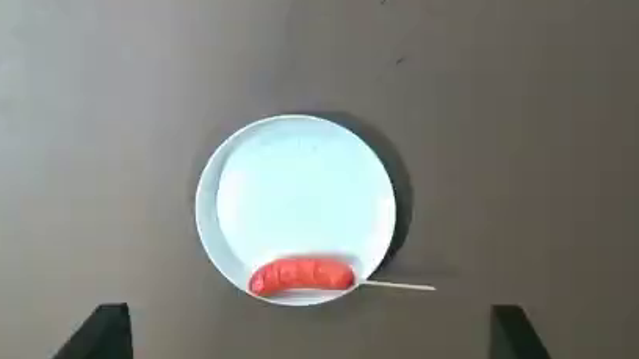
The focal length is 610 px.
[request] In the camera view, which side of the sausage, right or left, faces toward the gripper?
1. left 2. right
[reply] 2
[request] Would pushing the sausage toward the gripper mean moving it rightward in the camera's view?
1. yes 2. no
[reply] 1
